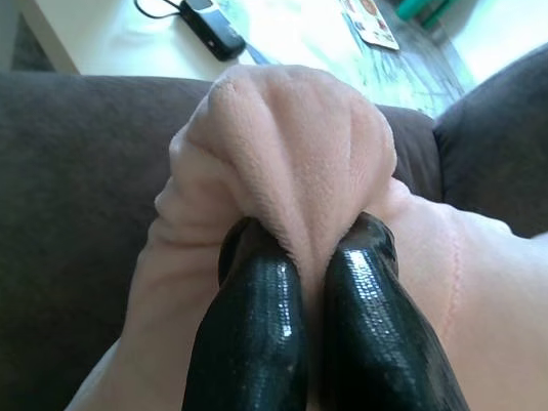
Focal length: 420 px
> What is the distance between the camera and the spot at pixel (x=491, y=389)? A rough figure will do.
10 cm
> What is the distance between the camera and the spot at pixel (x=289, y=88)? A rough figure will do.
9 cm
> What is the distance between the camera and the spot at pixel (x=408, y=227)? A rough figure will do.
11 cm
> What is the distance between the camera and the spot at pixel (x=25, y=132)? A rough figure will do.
22 cm
